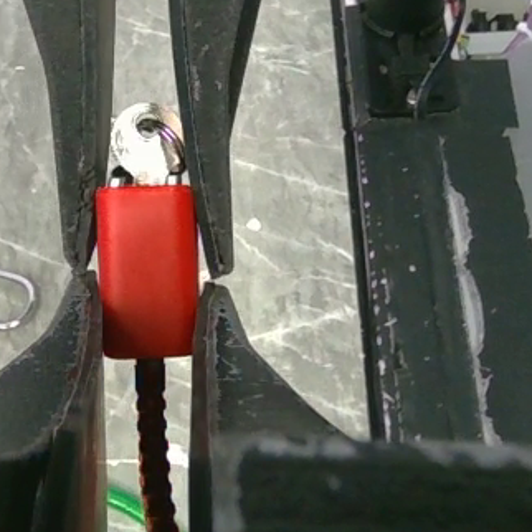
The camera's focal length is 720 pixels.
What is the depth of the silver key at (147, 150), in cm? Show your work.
Real size ≈ 1.5 cm
Endpoints: (147, 103), (147, 184)
Size in the image = 184 - 103 = 81 px
Depth = focal length * real size / size in the image = 720 * 1.5 / 81 = 13.3 cm
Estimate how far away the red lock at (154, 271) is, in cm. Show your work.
Real size ≈ 1.7 cm
Endpoints: (100, 273), (197, 270)
Size in the image = sqrt((197 - 100)^2 + (273 - 270)^2) = 97 px
Depth = focal length * real size / size in the image = 720 * 1.7 / 97 = 12.6 cm
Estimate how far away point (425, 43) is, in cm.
57.9
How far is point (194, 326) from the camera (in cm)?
11.4
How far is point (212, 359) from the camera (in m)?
0.099
